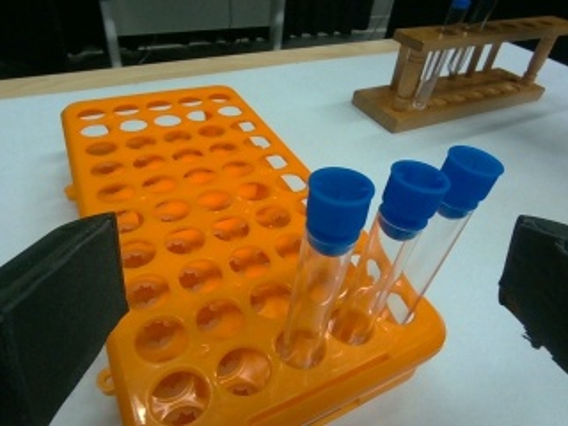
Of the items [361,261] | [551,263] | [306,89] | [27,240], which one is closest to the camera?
[551,263]

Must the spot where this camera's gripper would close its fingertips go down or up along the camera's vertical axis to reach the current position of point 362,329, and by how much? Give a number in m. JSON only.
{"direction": "down", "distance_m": 0.037}

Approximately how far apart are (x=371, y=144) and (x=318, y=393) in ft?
0.870

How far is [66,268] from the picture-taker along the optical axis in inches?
2.57

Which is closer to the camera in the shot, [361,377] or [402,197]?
[402,197]

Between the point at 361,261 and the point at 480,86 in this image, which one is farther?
the point at 480,86

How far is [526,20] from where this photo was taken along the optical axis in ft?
1.351

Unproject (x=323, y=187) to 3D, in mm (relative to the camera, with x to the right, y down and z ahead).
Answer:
(10, -6, 96)

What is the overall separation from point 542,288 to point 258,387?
0.314 ft

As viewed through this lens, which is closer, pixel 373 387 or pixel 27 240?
pixel 373 387

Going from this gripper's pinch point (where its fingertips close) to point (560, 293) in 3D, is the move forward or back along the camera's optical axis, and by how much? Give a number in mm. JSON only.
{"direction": "back", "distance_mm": 42}

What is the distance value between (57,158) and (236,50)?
2086mm

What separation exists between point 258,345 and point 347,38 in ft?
9.065

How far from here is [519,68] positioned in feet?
1.809

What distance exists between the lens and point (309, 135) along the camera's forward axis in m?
0.355

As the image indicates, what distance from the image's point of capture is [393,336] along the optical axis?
14.9 centimetres

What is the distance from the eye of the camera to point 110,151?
0.755ft

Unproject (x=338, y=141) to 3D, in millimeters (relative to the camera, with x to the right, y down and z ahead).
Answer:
(49, -65, 352)

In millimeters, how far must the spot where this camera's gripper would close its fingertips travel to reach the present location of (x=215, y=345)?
56

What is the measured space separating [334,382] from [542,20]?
47.1cm

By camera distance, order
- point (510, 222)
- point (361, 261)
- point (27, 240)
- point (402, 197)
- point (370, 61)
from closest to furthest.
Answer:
point (402, 197)
point (361, 261)
point (27, 240)
point (510, 222)
point (370, 61)

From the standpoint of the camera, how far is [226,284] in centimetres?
15.8

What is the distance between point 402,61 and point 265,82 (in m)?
0.147

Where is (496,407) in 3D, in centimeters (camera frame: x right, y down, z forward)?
(10.0, 9.2, 18.3)

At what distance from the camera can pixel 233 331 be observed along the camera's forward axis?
14.6 cm

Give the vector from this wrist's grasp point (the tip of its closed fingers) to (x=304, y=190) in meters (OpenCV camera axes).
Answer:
(0.004, -0.020, 0.100)

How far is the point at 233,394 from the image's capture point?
126 millimetres
